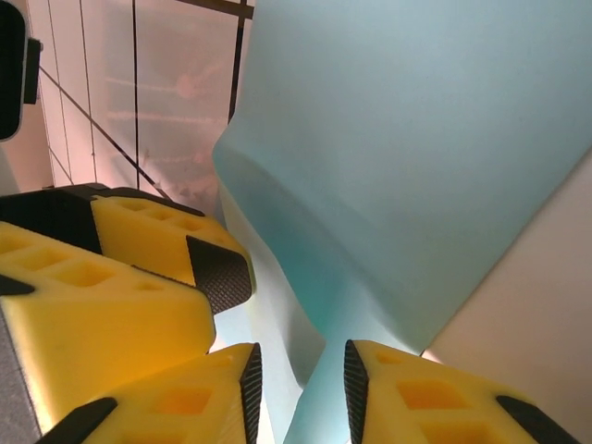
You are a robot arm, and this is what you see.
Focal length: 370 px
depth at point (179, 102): 17.2 cm
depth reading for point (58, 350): 7.3 cm
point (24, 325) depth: 6.9 cm
